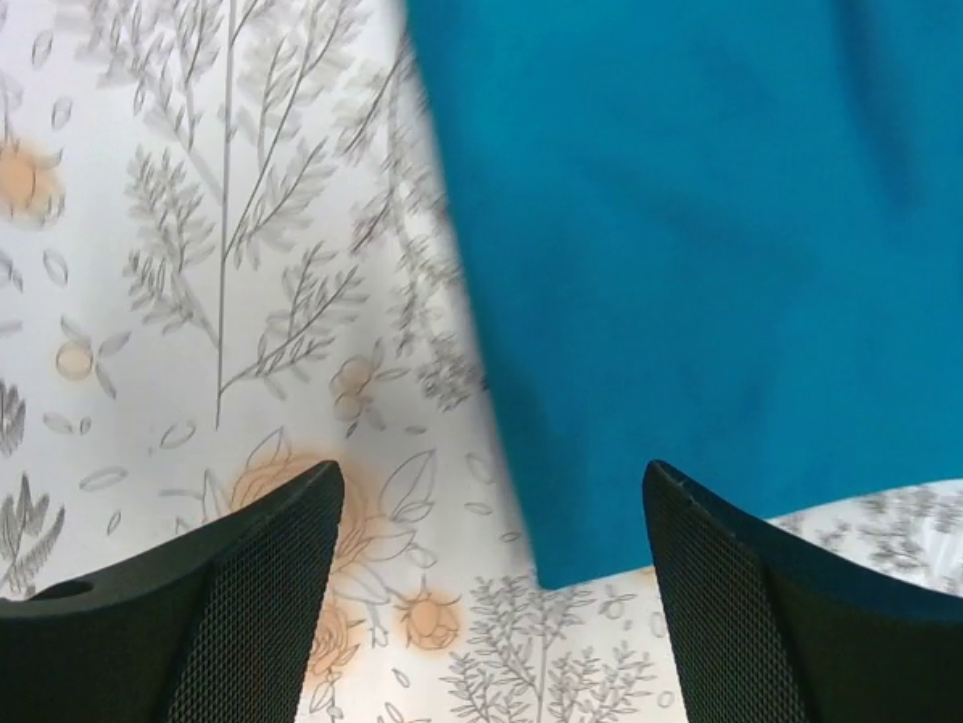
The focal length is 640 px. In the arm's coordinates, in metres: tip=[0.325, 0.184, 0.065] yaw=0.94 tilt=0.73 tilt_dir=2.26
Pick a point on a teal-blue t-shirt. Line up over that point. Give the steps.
Teal-blue t-shirt: at (730, 210)
Spot straight below the gripper: (456, 426)
Error right in the image ≈ 0.086 m
Error up in the image ≈ 0.067 m
Image right, in the arm's axes = (cos(yaw), sin(yaw)) = (cos(0.94), sin(0.94)) = (0.590, 0.808)
Image up, in the arm's axes = (-sin(yaw), cos(yaw)) = (-0.808, 0.590)
Move = error right × image right + error up × image up = 0.086 × (0.590, 0.808) + 0.067 × (-0.808, 0.590) = (-0.003, 0.109) m
New position = tip + move = (0.325, 0.184) + (-0.003, 0.109) = (0.322, 0.293) m
Length of the move = √((-0.003)² + 0.109²) = 0.109 m
Lined up before moving (within 0.02 m)? 0.109 ≥ 0.02, so no
